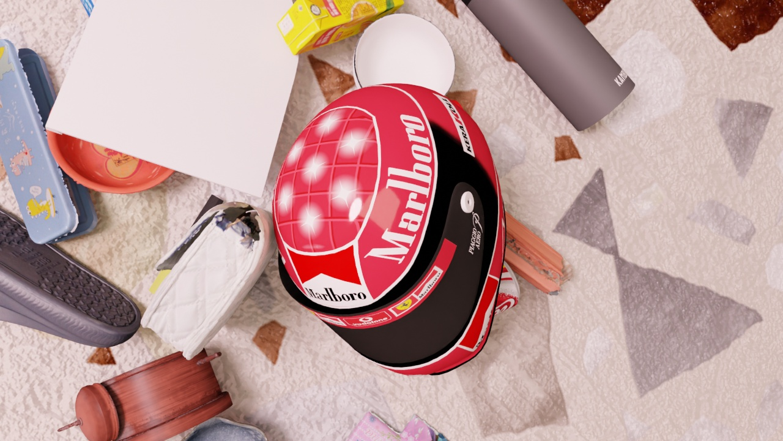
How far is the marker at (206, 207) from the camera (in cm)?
61.3
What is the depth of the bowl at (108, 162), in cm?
58.6
